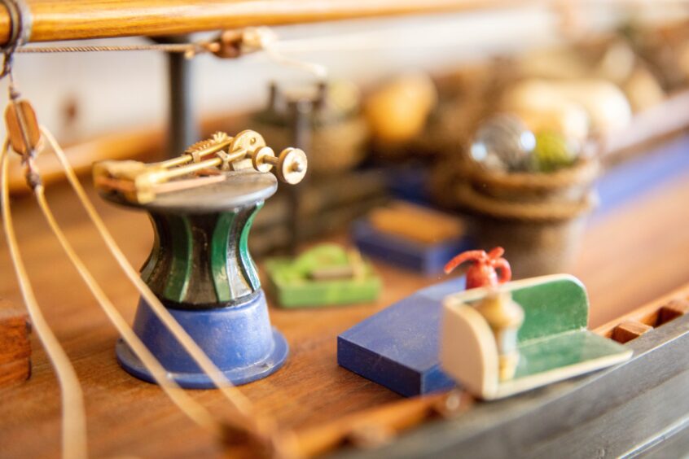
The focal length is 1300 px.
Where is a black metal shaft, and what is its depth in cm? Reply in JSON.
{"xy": [180, 98], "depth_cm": 25.3}
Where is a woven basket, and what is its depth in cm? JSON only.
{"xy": [530, 215], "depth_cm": 23.2}
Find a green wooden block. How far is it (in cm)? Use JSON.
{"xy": [536, 338], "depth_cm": 17.8}
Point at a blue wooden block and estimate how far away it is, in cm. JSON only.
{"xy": [401, 343], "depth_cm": 18.6}
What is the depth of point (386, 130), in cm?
28.2
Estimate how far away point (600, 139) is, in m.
0.27
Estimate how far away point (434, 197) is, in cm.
26.8
